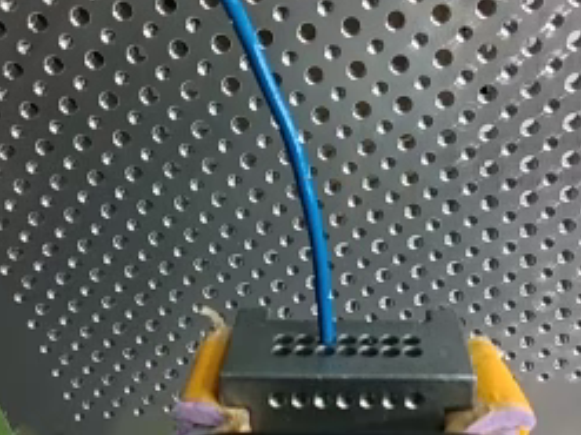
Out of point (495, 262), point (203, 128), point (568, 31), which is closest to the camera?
point (568, 31)

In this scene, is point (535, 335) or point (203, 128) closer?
point (203, 128)

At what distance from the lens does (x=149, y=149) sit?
0.369 metres

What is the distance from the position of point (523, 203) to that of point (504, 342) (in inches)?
3.80

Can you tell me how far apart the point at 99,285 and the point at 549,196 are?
0.834 feet

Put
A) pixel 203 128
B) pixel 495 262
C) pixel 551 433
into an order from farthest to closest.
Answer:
1. pixel 551 433
2. pixel 495 262
3. pixel 203 128

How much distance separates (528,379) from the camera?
1.415 ft

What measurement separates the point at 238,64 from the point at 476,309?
0.641 ft

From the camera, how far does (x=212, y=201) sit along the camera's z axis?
38.0 centimetres

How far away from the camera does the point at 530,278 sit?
0.390m

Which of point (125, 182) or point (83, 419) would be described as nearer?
point (125, 182)

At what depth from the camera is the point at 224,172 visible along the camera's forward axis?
36.9cm

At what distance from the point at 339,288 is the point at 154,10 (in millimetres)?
177

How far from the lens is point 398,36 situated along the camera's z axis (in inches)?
12.77

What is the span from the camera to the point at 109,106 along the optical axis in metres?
0.357

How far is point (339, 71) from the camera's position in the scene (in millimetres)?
336

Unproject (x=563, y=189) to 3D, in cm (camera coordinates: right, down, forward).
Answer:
(14.1, -1.5, 35.9)

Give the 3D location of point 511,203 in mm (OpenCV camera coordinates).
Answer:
(116, -8, 366)

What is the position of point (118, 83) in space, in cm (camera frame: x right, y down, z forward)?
(-8.1, -6.4, 34.8)

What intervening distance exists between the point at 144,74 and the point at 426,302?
198 millimetres

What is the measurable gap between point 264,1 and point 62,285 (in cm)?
20.4

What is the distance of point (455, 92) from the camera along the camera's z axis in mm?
336

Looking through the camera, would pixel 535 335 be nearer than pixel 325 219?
No
